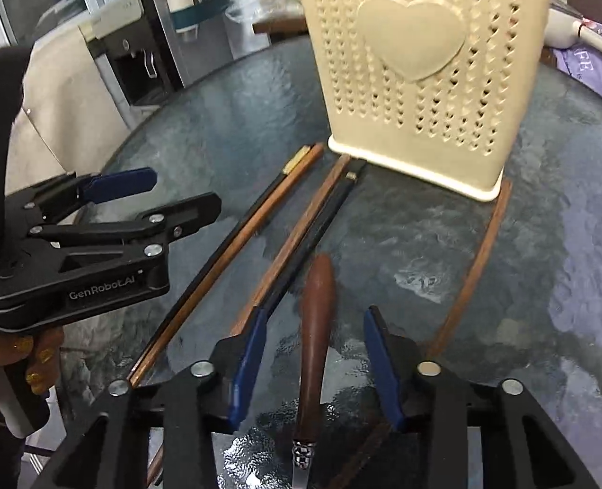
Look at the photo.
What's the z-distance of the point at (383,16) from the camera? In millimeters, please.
Roughly 109 millimeters.

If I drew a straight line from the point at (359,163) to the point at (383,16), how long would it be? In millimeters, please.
Roughly 105 millimeters.

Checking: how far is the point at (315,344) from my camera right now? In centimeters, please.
Roughly 12.5 centimeters.

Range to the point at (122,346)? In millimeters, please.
Roughly 153 millimeters.

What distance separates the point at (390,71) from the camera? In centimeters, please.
Roughly 13.7 centimeters.

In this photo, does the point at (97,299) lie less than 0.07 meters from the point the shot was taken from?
No.

